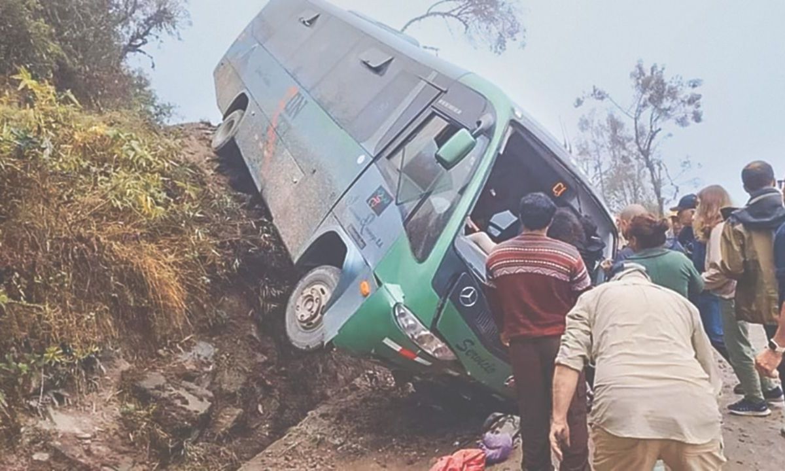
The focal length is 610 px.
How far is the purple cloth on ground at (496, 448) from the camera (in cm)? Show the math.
Edge pixels: (479, 444), (513, 444)
Physical size ≈ 22.9 cm
Size in the image = 513 - 479 = 34 px
Depth = focal length * physical size / size in the image = 610 * 22.9 / 34 = 410.9 cm
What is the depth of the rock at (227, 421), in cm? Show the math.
Edge pixels: (239, 407), (215, 436)
Physical size ≈ 27.9 cm
Size in the image = sqrt((239 - 215)^2 + (436 - 407)^2) = 38 px
Depth = focal length * physical size / size in the image = 610 * 27.9 / 38 = 447.9 cm
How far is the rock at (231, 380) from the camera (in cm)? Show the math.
Edge pixels: (214, 380), (246, 380)
Physical size ≈ 25.3 cm
Size in the image = 246 - 214 = 32 px
Depth = focal length * physical size / size in the image = 610 * 25.3 / 32 = 482.3 cm
